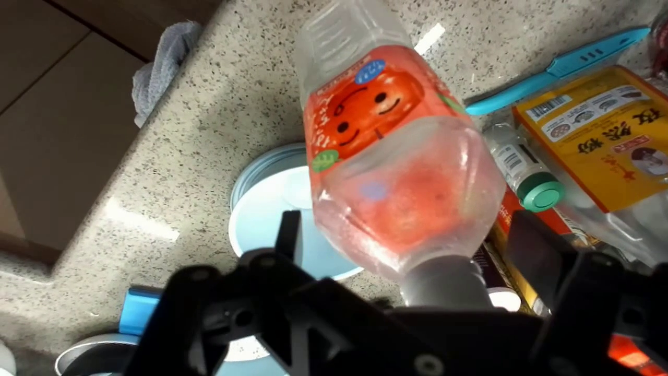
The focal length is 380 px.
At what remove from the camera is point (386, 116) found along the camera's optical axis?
179mm

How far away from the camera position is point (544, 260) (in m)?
0.133

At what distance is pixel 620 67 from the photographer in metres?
0.418

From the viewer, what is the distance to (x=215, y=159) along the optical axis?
0.440 m

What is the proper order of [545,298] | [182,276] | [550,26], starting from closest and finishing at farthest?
[182,276] < [545,298] < [550,26]

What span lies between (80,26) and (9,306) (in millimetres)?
771

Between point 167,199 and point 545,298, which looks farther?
point 167,199

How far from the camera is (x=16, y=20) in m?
0.858

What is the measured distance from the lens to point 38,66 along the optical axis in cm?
81.2

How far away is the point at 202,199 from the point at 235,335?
38.7 cm

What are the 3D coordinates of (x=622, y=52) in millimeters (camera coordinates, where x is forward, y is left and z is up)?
(418, -312, 149)

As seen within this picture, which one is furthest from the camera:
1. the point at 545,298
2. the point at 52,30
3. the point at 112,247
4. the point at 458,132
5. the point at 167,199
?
the point at 52,30

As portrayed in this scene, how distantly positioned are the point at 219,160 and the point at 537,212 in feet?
1.178

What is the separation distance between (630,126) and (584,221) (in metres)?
0.099

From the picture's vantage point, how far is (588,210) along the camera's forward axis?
36.5 centimetres

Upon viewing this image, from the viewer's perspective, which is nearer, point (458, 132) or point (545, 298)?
point (545, 298)

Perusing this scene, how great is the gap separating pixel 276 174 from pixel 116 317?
0.435 metres

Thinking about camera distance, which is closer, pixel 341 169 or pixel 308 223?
pixel 341 169

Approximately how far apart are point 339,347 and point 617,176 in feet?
1.208

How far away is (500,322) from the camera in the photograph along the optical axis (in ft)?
0.300

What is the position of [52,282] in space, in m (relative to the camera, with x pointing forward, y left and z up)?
(0.537, 0.398, -0.132)

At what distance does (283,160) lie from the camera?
0.402m

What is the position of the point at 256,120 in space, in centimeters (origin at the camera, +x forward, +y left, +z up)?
(41.4, 8.7, 7.4)
